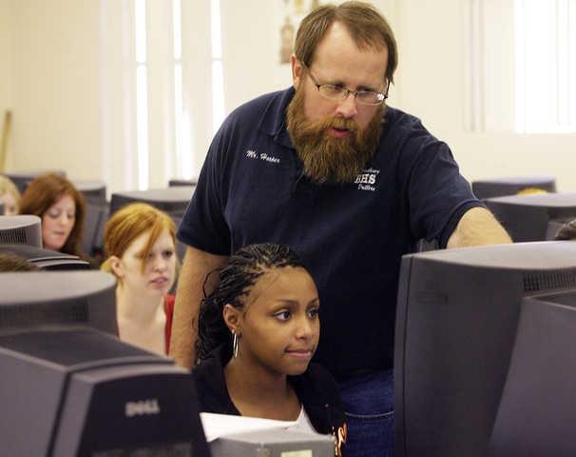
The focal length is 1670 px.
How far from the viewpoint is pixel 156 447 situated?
5.27 feet

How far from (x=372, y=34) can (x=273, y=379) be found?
2.26ft

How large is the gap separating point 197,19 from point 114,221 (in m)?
5.98

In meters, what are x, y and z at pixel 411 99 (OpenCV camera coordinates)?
(0.75, -0.78, 10.15)

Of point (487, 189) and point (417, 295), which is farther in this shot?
point (487, 189)

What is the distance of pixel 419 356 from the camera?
7.73ft

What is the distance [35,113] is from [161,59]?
2751 mm

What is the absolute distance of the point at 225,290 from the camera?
3.31 meters

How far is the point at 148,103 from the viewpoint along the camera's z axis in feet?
40.8

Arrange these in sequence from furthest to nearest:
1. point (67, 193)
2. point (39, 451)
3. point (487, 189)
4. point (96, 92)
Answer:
point (96, 92) → point (67, 193) → point (487, 189) → point (39, 451)

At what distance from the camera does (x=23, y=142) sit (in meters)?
14.8

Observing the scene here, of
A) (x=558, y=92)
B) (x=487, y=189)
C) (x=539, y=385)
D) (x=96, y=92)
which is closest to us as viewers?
(x=539, y=385)

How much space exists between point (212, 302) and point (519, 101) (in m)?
6.37

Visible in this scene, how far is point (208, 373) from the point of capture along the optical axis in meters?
3.16

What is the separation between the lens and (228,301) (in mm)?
3302

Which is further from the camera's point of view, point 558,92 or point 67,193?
point 558,92

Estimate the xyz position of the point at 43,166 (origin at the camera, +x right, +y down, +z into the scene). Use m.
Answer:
(-2.14, -0.54, 14.57)

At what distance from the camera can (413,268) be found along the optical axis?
236cm

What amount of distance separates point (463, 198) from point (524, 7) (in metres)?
6.44

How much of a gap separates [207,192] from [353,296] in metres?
0.50

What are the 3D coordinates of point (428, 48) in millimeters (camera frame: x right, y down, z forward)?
(840, -1079, 9983)

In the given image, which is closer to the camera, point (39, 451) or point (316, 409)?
point (39, 451)

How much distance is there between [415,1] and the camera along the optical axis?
1003 cm
